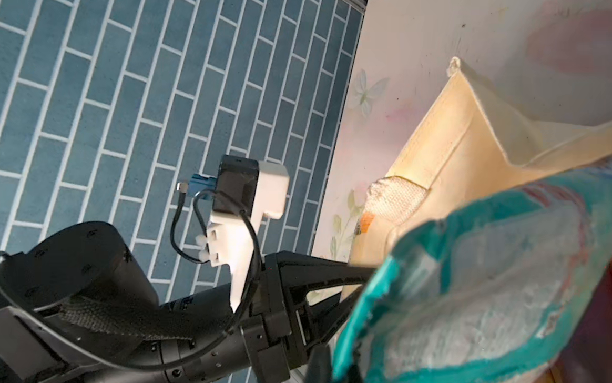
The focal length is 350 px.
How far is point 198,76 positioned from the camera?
2.146ft

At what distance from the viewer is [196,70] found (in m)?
0.651

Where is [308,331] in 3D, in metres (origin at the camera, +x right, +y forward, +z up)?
(0.003, 0.253, -0.089)

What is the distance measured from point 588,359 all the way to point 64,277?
0.337m

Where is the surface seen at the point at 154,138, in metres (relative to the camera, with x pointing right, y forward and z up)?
(-0.259, 0.630, 0.088)

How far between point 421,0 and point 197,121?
468 mm

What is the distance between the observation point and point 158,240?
65.6 cm

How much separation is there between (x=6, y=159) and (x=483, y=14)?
0.728 meters

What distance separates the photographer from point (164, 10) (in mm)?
609

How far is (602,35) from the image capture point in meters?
0.380

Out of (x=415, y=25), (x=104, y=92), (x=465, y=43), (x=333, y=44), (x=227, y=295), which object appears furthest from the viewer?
(x=333, y=44)

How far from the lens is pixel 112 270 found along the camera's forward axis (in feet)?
0.623

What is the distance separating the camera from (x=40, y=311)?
18.7cm

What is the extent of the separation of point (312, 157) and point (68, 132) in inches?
17.68

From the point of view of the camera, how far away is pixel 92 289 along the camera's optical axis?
0.184 m

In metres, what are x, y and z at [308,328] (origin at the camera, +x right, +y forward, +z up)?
(0.003, 0.253, -0.087)

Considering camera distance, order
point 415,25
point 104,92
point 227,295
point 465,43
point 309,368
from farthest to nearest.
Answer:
point 415,25, point 104,92, point 465,43, point 227,295, point 309,368

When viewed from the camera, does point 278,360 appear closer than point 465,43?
Yes

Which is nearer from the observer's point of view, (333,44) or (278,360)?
(278,360)

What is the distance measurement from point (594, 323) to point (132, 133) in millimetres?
640

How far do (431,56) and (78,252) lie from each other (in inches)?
22.45

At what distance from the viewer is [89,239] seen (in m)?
0.204

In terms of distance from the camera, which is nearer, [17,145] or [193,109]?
[17,145]
